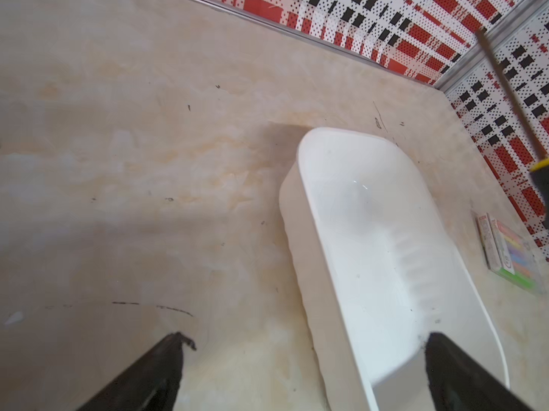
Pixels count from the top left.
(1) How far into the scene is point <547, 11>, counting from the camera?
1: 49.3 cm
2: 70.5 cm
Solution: 1
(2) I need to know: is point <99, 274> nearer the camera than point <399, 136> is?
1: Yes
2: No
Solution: 1
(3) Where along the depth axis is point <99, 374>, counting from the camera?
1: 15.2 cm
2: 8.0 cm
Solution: 1
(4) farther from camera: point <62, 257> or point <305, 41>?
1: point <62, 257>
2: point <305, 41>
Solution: 2
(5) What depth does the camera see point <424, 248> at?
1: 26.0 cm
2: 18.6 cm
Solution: 1
